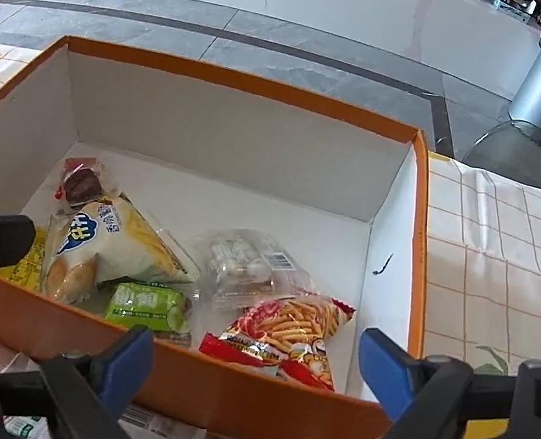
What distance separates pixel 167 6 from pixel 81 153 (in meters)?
1.31

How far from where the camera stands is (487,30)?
133.9cm

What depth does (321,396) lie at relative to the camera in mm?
170

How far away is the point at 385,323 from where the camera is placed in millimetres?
254

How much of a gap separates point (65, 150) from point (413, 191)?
0.30m

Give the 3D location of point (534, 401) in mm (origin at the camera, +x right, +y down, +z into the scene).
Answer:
(49, 33, 67)

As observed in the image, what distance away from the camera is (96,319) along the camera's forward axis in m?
0.17

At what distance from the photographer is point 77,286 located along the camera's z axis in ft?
0.81

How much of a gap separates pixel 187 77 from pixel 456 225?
0.28 meters

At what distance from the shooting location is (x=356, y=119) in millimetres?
311

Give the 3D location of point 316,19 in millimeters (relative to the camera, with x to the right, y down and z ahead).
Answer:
(166, -714, 1483)

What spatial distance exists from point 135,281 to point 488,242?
0.33 meters

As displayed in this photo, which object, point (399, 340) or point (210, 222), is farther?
point (210, 222)

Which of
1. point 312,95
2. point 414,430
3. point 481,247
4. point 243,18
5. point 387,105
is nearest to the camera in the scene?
point 414,430

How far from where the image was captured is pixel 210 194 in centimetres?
37.7

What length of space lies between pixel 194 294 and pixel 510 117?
149.8 centimetres

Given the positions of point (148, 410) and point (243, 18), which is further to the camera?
point (243, 18)

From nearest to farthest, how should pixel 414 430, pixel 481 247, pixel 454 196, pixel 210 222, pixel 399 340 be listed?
1. pixel 414 430
2. pixel 399 340
3. pixel 210 222
4. pixel 481 247
5. pixel 454 196

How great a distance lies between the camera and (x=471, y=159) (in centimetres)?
118.6

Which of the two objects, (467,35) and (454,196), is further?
(467,35)

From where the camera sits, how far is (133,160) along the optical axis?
15.18 inches

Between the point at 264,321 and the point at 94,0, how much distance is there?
1601 mm

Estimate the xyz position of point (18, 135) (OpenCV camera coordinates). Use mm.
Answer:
(-189, -64, 294)
